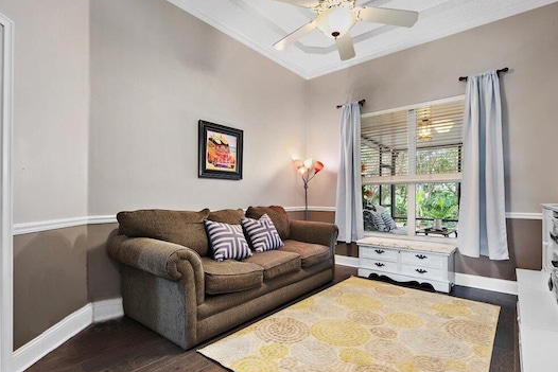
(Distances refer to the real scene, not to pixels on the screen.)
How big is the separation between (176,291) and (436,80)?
12.2ft

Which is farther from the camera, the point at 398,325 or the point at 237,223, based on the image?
the point at 237,223

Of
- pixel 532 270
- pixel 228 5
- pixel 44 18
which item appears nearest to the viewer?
pixel 44 18

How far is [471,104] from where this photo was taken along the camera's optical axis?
3185 mm

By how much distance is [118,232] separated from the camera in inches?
102

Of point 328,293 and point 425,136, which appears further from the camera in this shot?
point 425,136

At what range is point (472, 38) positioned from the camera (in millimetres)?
3319

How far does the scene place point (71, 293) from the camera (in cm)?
221

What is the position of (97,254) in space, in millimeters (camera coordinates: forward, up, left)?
(2466, -584, 1514)

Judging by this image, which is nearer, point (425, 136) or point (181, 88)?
point (181, 88)

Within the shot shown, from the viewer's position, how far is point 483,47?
325cm

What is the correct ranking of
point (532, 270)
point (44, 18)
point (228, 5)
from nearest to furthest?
point (44, 18) < point (532, 270) < point (228, 5)

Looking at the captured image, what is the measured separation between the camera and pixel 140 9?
2.81m

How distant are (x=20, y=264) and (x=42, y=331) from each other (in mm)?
480

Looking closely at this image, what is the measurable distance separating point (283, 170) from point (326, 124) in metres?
1.02

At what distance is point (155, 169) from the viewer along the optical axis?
2.86 m

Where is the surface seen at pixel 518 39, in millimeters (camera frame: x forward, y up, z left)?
(3031, 1568, -2577)

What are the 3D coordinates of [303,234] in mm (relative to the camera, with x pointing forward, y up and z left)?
(3540, -615, -319)

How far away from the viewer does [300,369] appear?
166cm

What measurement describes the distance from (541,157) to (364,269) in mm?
2232

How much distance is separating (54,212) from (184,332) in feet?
4.06

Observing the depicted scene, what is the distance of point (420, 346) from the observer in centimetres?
189

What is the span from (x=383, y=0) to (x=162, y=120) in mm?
2577
